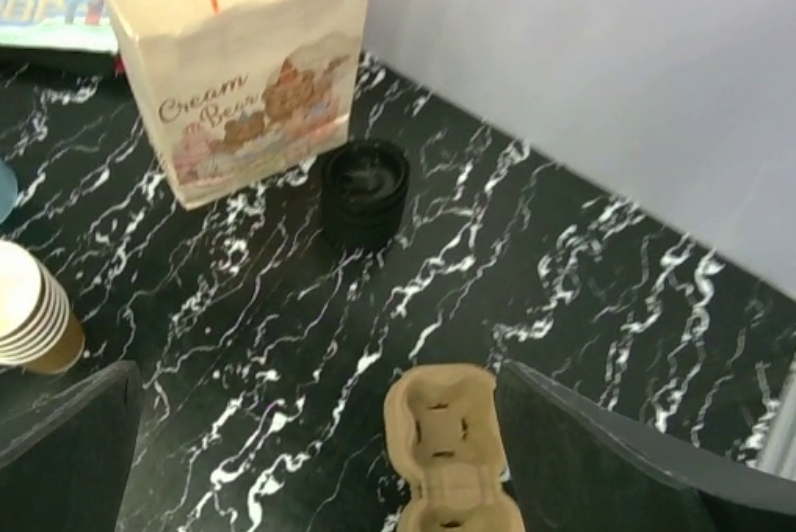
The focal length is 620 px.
Is the bag @ <235, 3> within a radius of 80 centimetres around the gripper fingertips? Write 1 for yes and 0 for no.
1
